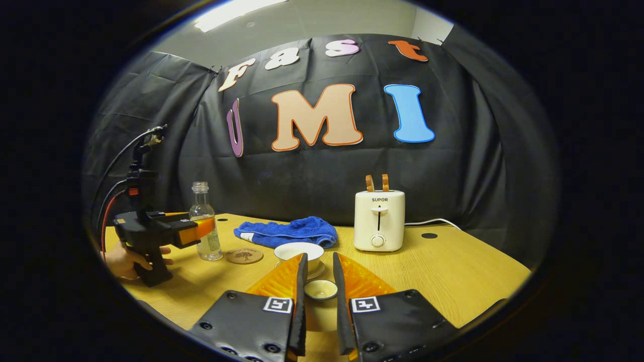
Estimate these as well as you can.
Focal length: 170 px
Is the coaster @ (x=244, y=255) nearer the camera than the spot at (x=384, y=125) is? Yes.
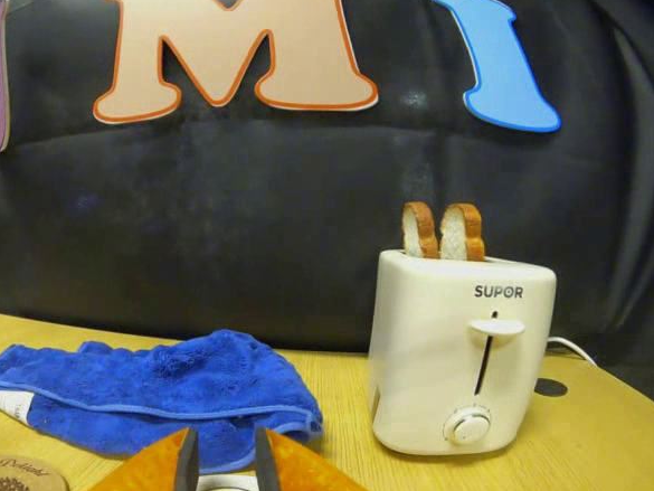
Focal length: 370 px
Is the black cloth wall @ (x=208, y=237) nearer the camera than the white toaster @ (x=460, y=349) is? No.
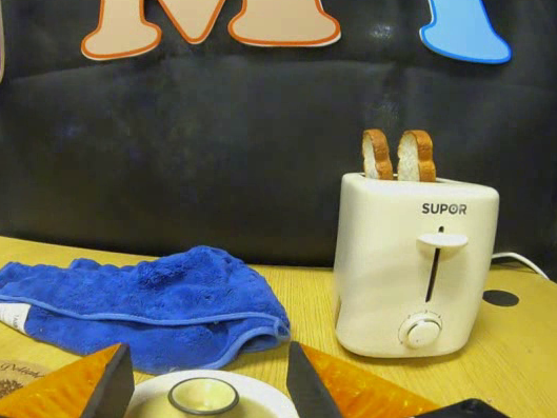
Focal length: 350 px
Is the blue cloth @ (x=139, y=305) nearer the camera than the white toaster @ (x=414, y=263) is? No.
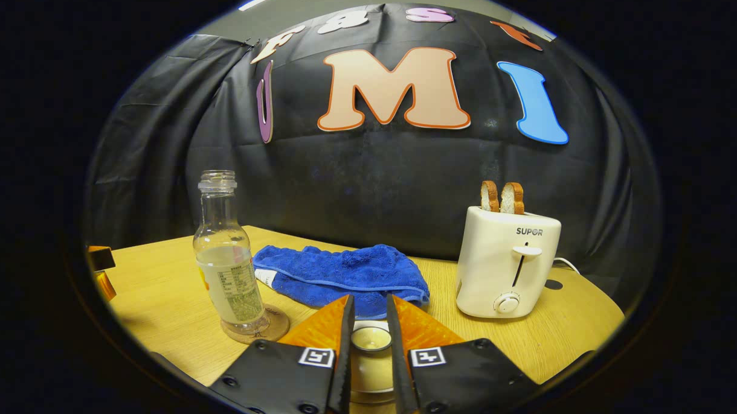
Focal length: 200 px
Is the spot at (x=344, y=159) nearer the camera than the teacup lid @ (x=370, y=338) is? No.
